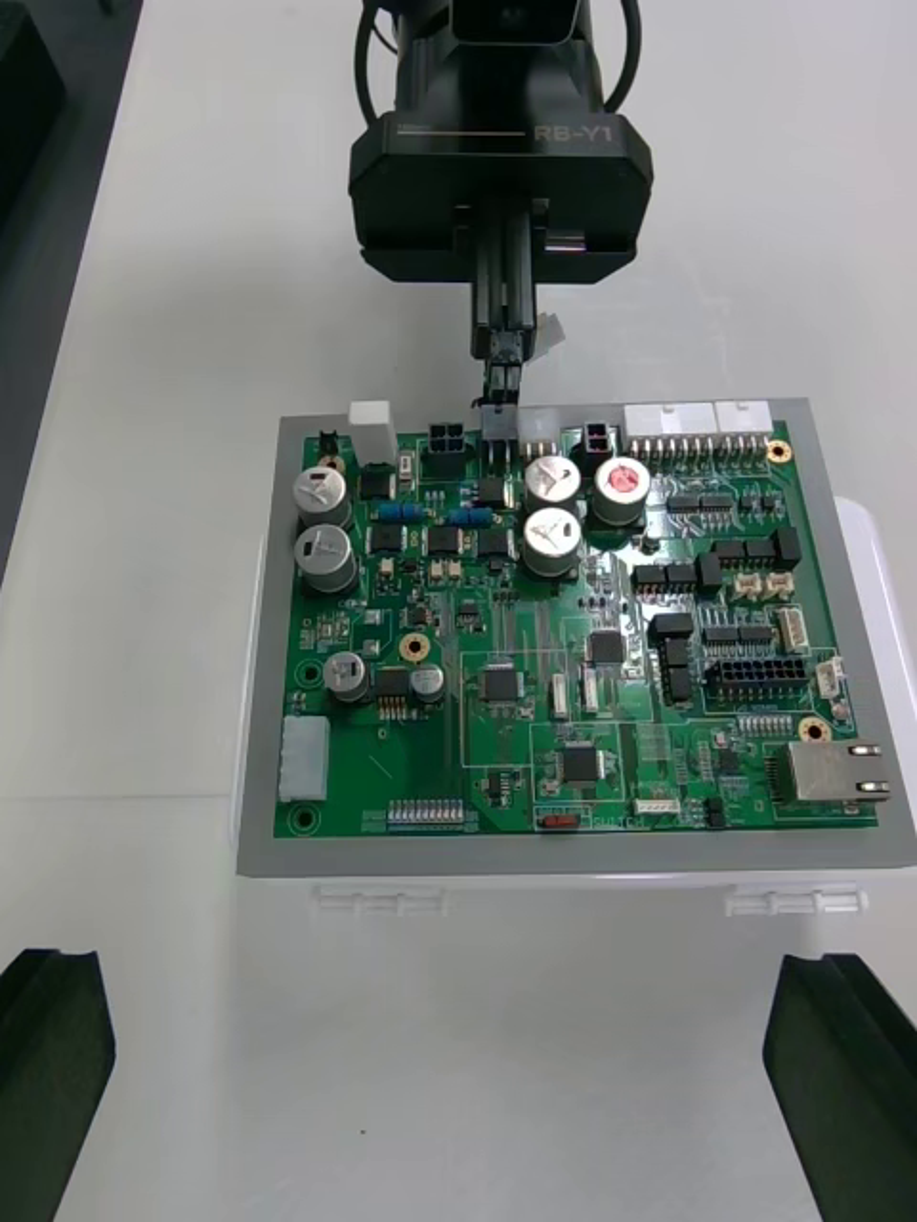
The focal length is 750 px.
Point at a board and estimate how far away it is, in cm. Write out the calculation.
Position in the image: (564, 736)
Edges: (289, 635), (832, 625)
Size in the image = √((832 − 289)² + (635 − 625)²) = 543 px
Actual size ≈ 17.0 cm
Distance = focal length × actual size / size in the image = 750 × 17.0 / 543 = 23.5 cm
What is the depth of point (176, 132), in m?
0.584
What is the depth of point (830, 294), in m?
0.493
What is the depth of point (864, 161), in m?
0.541
